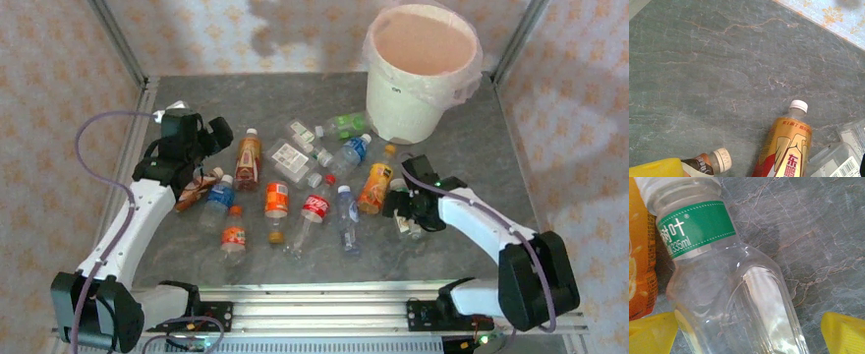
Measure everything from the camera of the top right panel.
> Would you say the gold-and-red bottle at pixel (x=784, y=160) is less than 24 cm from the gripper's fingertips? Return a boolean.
True
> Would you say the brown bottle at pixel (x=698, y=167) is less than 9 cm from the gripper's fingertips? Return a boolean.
False
